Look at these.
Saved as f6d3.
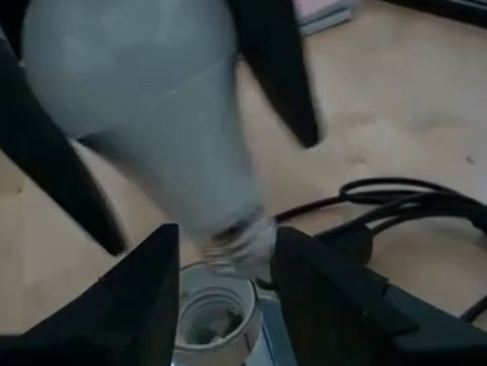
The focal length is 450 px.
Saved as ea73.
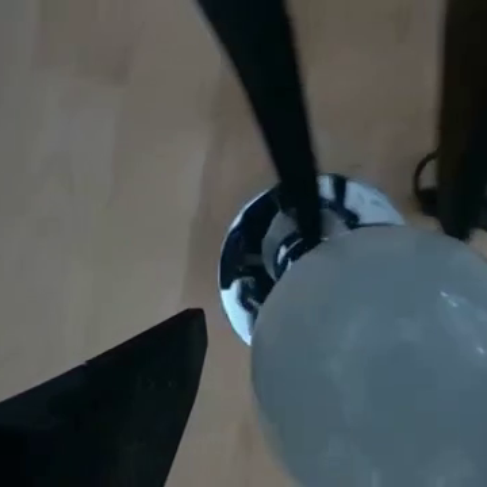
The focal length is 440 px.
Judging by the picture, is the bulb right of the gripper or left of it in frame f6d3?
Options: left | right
left
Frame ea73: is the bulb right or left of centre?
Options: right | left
right
